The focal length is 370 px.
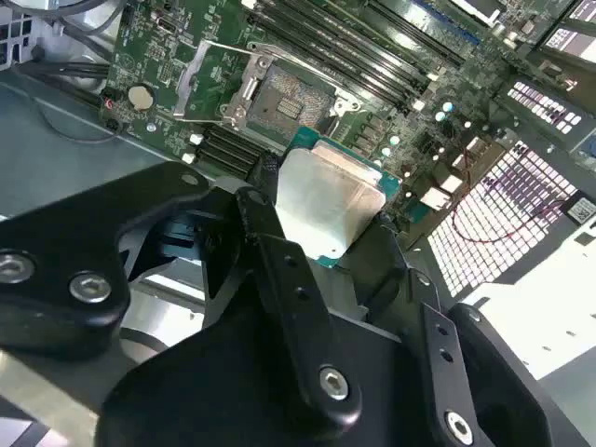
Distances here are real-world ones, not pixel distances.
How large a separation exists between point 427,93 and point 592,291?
31.5cm

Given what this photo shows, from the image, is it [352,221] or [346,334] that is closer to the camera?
[346,334]

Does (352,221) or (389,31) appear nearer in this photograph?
(352,221)

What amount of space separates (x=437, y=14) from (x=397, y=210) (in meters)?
0.173

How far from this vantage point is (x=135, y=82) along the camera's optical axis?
0.989ft

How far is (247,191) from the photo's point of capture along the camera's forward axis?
0.115m

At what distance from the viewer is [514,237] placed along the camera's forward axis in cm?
25.0

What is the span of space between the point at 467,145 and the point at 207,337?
0.305 m

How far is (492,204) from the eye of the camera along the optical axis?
11.13 inches

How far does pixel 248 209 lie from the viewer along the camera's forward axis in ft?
0.338

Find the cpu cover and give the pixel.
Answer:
(192, 79)

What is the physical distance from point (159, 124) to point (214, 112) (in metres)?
0.051

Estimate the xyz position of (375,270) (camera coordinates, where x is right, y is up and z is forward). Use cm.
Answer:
(2.9, -1.7, 13.3)

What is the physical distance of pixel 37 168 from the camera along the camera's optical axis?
249 millimetres

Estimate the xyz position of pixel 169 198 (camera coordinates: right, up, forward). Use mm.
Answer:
(-31, 6, 91)

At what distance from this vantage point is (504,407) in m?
0.089

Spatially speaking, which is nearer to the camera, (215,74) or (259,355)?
(259,355)

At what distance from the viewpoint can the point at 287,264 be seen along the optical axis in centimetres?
8.5
